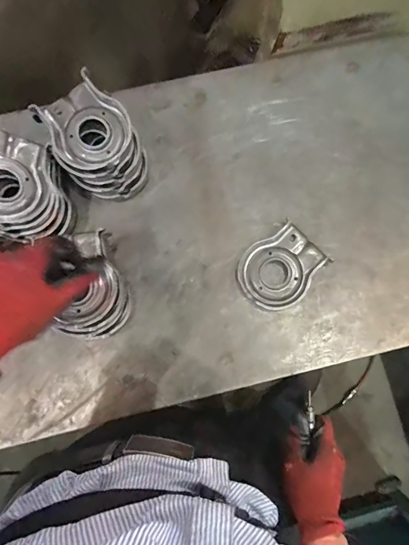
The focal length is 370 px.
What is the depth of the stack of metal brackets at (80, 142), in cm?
53.3
